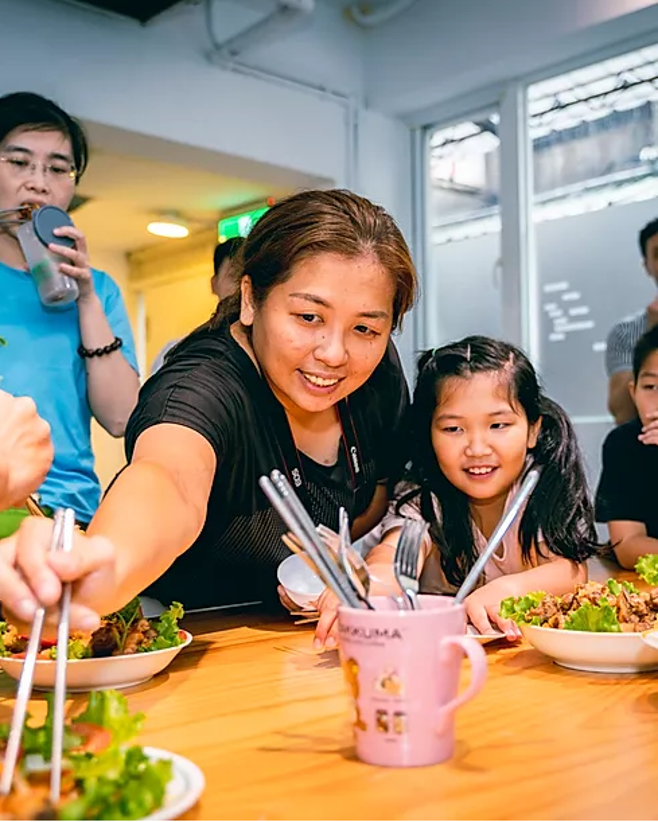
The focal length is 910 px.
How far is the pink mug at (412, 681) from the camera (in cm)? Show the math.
Edges: (420, 595), (420, 766)
Physical size ~ 11.5 cm
Size in pixels = 766 - 595 = 171 px
Distance from the camera = focal length * physical size / size in pixels = 910 * 11.5 / 171 = 61.2 cm
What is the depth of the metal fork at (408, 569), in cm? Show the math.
Edges: (418, 519), (407, 608)
Physical size ~ 7.1 cm
Size in pixels = sqrt((418 - 407)**2 + (608 - 519)**2) = 90 px
Distance from the camera = focal length * physical size / size in pixels = 910 * 7.1 / 90 = 71.8 cm
